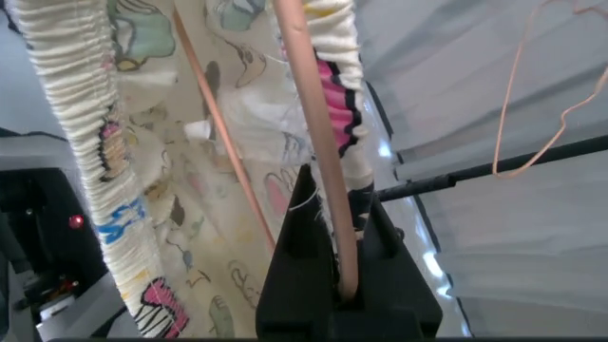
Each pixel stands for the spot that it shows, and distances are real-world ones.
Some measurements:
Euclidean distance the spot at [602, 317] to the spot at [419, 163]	88.6 cm
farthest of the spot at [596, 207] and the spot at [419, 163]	the spot at [419, 163]
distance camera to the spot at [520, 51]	108.1 cm
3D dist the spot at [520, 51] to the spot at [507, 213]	65.3 cm
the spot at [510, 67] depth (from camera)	114.5 cm
